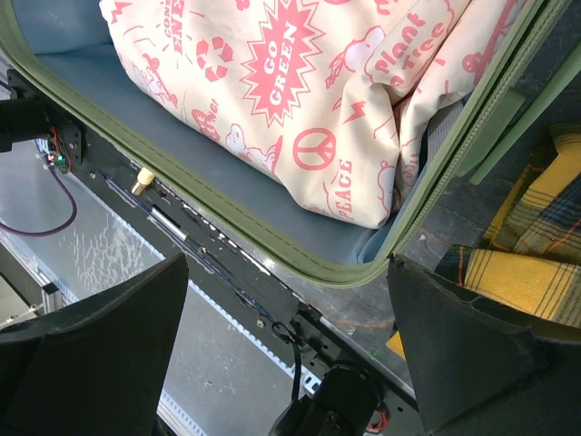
Relative to my fingers, the printed cloth near (321,91) is on my right.
The printed cloth near (321,91) appears at a camera distance of 0.220 m.
The off-center distance of the yellow plaid cloth near (525,265) from the gripper centerline is 0.155 m to the right.
To be level with the yellow plaid cloth near (525,265), the gripper must still advance 0.039 m.
Relative to my fingers, the luggage near (55,40) is on my left.
The approach-axis offset between the TCP and the luggage near (55,40) is 0.278 m.
